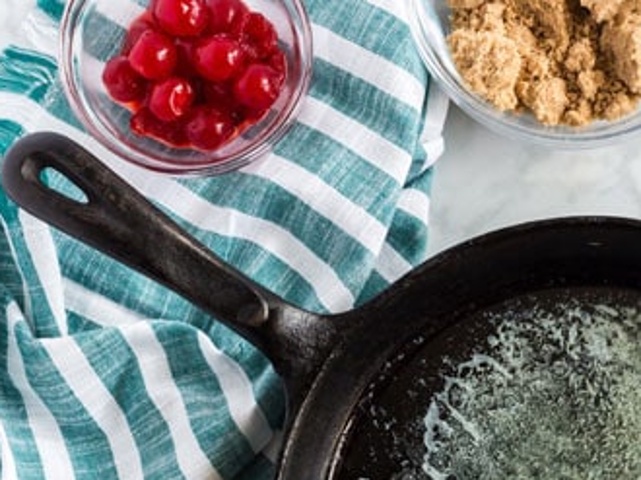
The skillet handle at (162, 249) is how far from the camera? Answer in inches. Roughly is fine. 29 in
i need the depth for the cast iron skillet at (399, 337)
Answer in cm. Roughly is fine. 82 cm
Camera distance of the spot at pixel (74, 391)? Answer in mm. 793 mm
